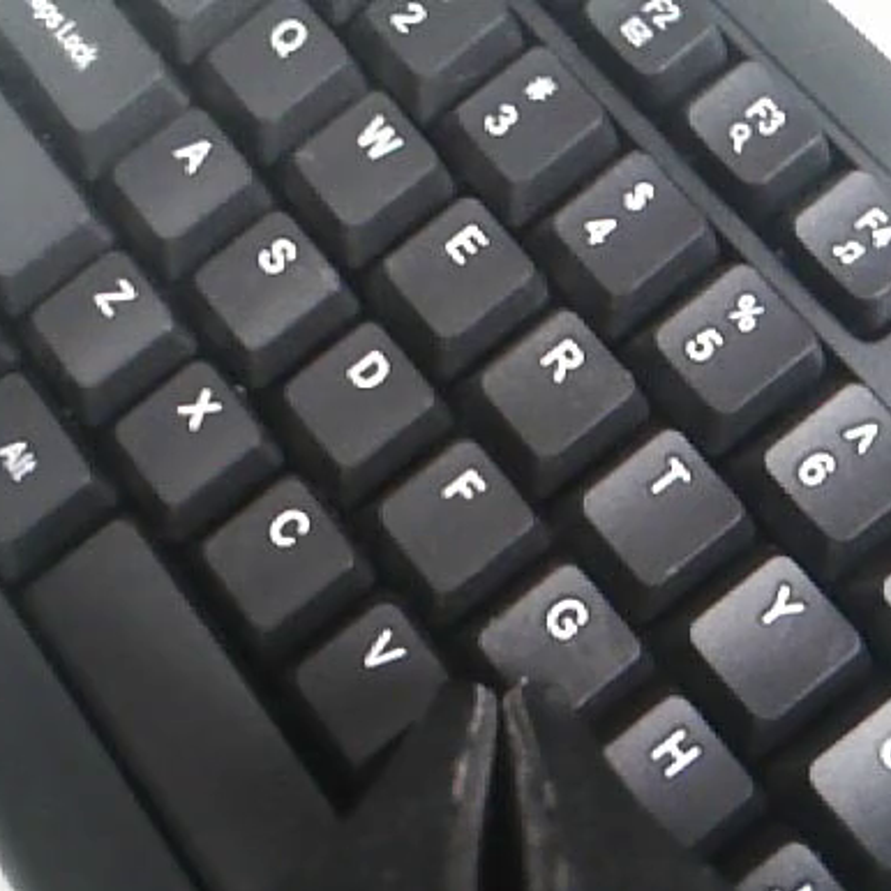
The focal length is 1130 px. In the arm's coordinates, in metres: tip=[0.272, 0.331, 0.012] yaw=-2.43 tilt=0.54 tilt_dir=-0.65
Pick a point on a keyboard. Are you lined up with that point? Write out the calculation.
Keyboard: at (291, 363)
Spot straight below the gripper: (501, 823)
Error right in the picture ≈ -0.027 m
Error up in the picture ≈ 0.053 m
Picture right, in the arm's axes = (cos(yaw), sin(yaw)) = (cos(-2.43), sin(-2.43)) = (-0.757, -0.653)
Picture up, in the arm's axes = (-sin(yaw), cos(yaw)) = (0.653, -0.757)
Move = error right × picture right + error up × picture up = -0.027 × (-0.757, -0.653) + 0.053 × (0.653, -0.757) = (0.055, -0.022) m
Target = tip + move = (0.272, 0.331) + (0.055, -0.022) = (0.327, 0.309) m
Distance to move = √(0.055² + (-0.022)²) = 0.059 m
Lined up (within 0.02 m)? 0.059 ≥ 0.02, so no
